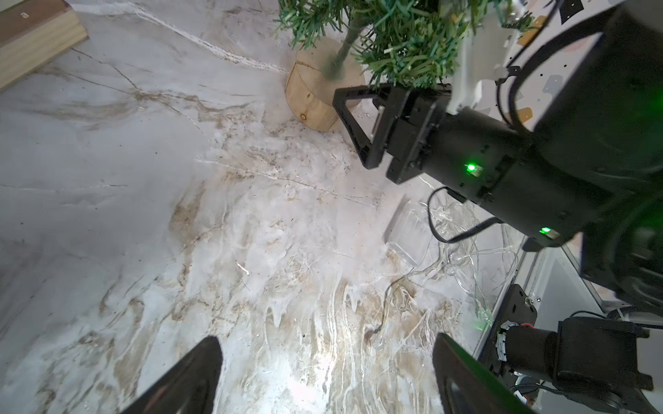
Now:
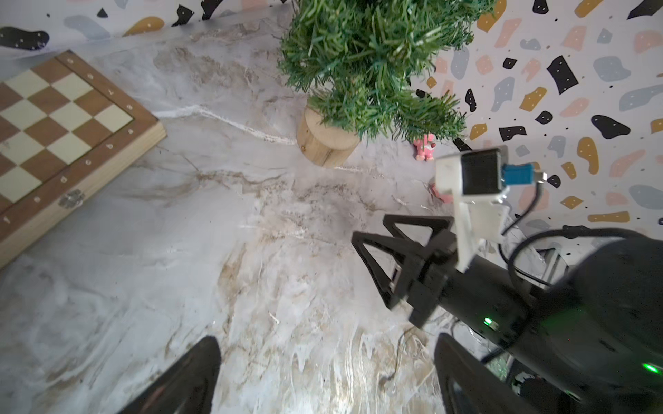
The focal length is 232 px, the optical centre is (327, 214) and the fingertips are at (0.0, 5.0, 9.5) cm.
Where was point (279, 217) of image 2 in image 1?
[246, 153]
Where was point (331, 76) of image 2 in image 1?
out of view
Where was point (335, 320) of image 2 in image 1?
[315, 271]
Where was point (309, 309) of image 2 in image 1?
[286, 259]
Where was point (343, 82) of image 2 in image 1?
out of view
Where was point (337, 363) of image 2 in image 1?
[318, 317]
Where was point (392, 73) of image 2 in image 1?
out of view
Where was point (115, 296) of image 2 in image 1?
[21, 240]
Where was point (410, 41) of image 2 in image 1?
out of view
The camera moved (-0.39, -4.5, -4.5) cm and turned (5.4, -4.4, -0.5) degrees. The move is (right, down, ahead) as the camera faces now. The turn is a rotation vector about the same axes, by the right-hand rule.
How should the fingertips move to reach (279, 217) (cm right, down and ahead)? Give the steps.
Match in image 1: (246, 153)
Lens distortion: small, but non-square pixels can throw off triangulation
Depth ≈ 32.4 cm
Right of the camera ≈ -6.8 cm
Down from the camera ≈ 0.3 cm
From the fingertips = (right, down, depth) - fingertips = (-6.8, 0.3, 32.4) - (0.0, 5.0, 9.5) = (-6.8, -4.7, 22.9) cm
Would closing now pinch that exact spot? no
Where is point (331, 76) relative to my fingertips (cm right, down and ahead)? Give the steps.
Match in image 1: out of view, so can't triangulate
Depth ≈ 19.5 cm
Right of the camera ≈ 0.3 cm
Down from the camera ≈ -11.0 cm
From the fingertips = (right, down, depth) - fingertips = (0.3, -11.0, 19.5) - (0.0, 5.0, 9.5) = (0.3, -16.0, 10.0) cm
Would closing now pinch that exact spot? no
